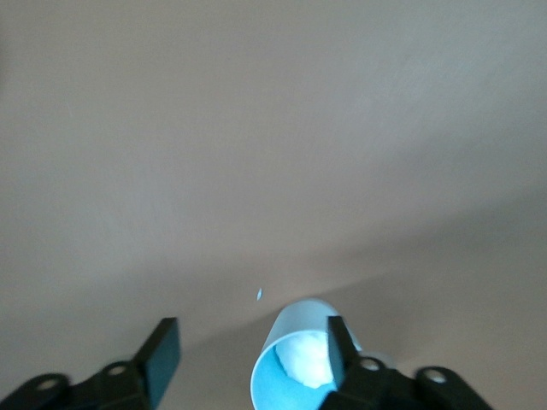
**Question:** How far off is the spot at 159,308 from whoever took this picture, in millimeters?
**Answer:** 286

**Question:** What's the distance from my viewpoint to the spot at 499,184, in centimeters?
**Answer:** 26.0

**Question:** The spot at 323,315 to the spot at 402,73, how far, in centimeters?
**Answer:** 19.6

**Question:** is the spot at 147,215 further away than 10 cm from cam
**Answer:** yes

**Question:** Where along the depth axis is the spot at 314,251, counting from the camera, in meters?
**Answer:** 0.272

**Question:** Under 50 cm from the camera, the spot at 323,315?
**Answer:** yes

